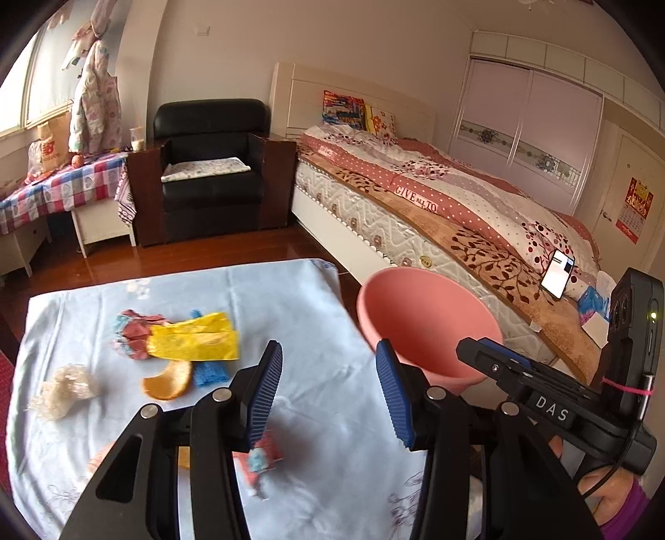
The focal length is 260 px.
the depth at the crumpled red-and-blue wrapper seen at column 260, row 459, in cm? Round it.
The camera is 14cm from the crumpled red-and-blue wrapper seen at column 260, row 459.
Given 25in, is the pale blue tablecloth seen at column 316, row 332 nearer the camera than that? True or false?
true
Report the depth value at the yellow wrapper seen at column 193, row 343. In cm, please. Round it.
Looks like 22cm.
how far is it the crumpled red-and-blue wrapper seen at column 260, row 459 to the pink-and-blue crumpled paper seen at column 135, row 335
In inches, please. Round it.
About 7in.
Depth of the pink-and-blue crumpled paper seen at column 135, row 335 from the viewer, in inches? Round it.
Its depth is about 8in.
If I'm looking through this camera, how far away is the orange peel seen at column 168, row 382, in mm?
The camera is 212mm from the orange peel seen at column 168, row 382.
